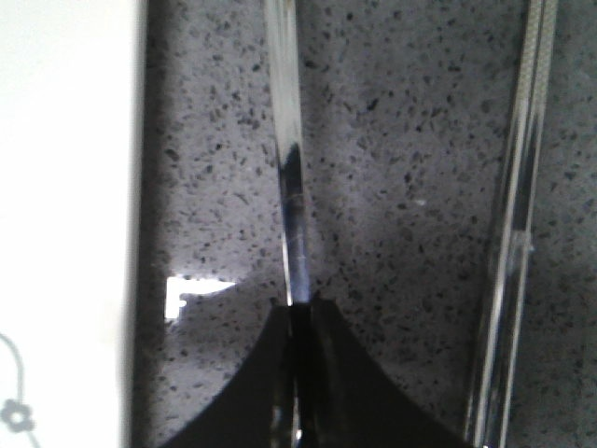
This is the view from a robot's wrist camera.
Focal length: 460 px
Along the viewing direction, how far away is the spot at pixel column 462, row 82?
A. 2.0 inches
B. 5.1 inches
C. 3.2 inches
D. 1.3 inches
B
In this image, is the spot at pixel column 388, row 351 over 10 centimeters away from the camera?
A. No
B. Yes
B
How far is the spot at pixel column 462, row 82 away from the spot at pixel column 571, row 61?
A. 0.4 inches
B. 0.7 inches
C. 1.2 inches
C
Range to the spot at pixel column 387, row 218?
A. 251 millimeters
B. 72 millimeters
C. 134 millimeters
C
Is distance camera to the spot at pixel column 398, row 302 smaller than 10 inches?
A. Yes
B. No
A
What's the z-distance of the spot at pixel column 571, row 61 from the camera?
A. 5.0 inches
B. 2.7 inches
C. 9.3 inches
A
